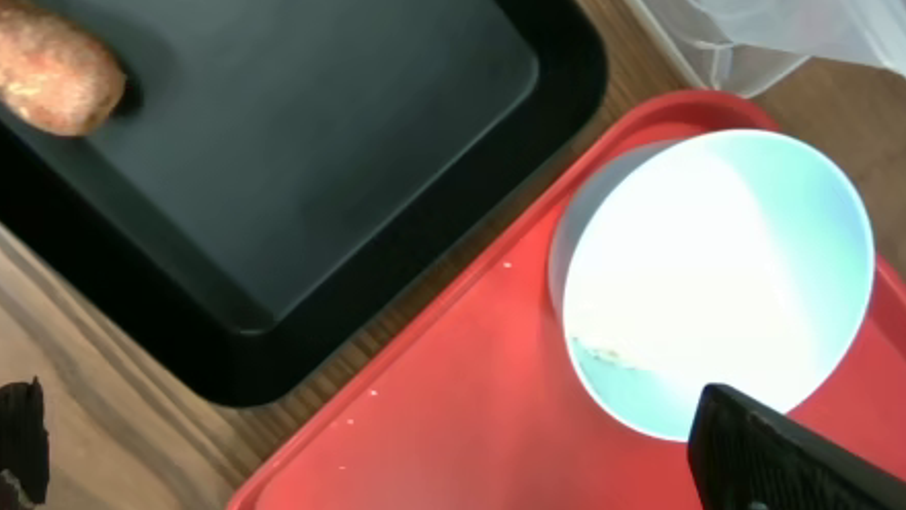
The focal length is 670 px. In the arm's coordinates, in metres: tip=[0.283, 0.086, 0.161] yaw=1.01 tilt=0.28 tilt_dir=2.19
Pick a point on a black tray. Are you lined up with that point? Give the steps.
Black tray: at (360, 54)
Where the gripper would land: (323, 184)
Error right in the picture ≈ 0.014 m
Error up in the picture ≈ 0.050 m
Picture right, in the arm's axes = (cos(yaw), sin(yaw)) = (cos(1.01), sin(1.01)) = (0.532, 0.847)
Picture up, in the arm's axes = (-sin(yaw), cos(yaw)) = (-0.847, 0.532)
Move = error right * picture right + error up * picture up = 0.014 * (0.532, 0.847) + 0.050 * (-0.847, 0.532) = (-0.035, 0.038) m
New position = tip + move = (0.283, 0.086) + (-0.035, 0.038) = (0.248, 0.124) m
Distance to move = sqrt((-0.035)^2 + 0.038^2) = 0.052 m
Lined up (within 0.02 m)? 0.052 >= 0.02, so no
